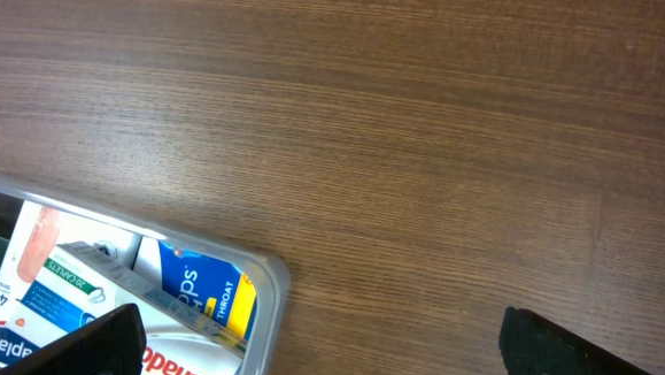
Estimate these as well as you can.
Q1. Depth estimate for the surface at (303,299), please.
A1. 25cm

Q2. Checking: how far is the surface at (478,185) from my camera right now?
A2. 25cm

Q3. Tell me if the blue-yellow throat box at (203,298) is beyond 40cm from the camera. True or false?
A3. false

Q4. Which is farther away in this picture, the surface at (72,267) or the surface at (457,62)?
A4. the surface at (457,62)

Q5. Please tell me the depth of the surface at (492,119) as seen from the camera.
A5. 26cm

